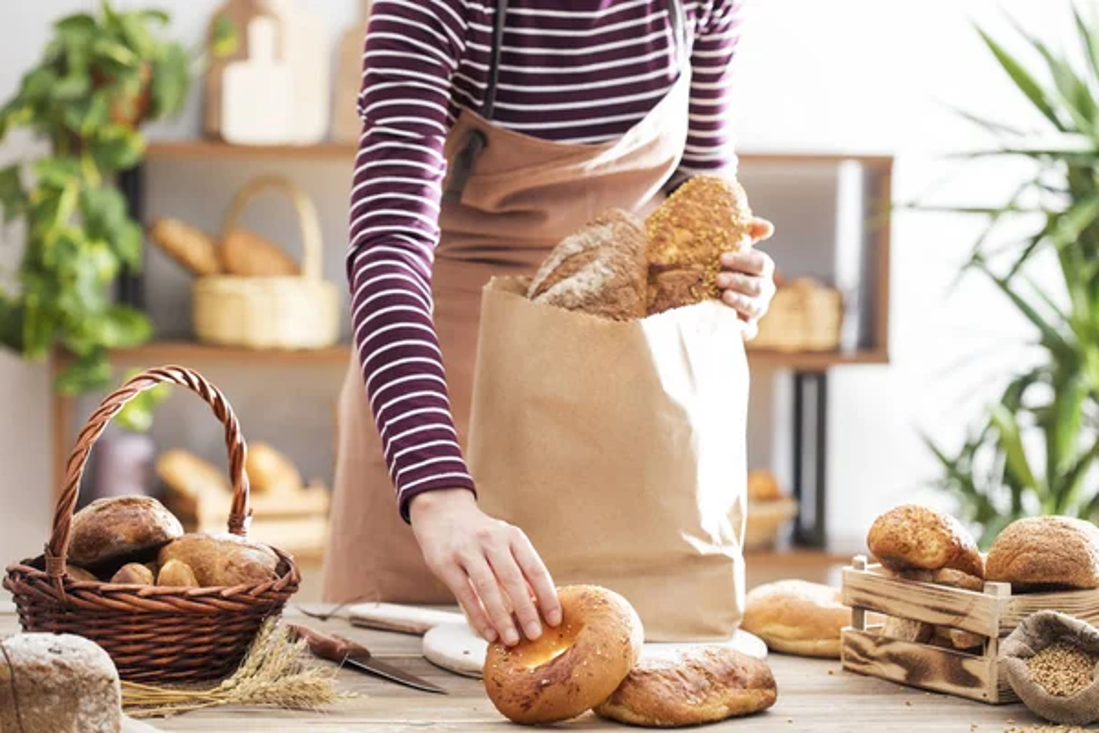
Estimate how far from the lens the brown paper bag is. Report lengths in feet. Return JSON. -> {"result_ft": 6.6}
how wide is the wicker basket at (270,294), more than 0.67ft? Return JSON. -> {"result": true}
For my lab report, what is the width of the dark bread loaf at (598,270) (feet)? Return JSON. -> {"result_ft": 0.4}
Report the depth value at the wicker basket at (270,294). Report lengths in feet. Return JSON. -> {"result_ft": 14.3}
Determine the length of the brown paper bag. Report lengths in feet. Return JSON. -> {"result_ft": 1.3}
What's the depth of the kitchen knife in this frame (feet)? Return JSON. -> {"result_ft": 6.7}
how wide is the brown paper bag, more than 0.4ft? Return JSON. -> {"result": true}
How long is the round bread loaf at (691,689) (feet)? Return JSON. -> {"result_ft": 0.5}
